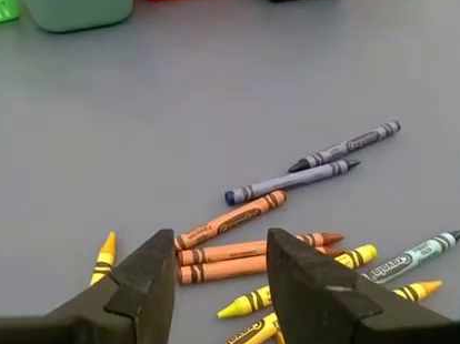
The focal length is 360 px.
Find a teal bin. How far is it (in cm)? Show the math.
Position in the image: (65, 10)
Endpoints: (29, 11), (131, 11)
Size in pixels = 131 - 29 = 102 px
True size: about 8.6 cm
Distance = focal length * true size / size in pixels = 360 * 8.6 / 102 = 30.4 cm
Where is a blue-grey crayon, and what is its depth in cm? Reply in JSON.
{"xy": [337, 151], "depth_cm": 23.4}
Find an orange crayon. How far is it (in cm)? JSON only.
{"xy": [236, 218], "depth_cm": 20.2}
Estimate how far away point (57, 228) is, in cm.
20.3
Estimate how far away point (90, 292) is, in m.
0.067
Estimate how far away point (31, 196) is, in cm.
21.5
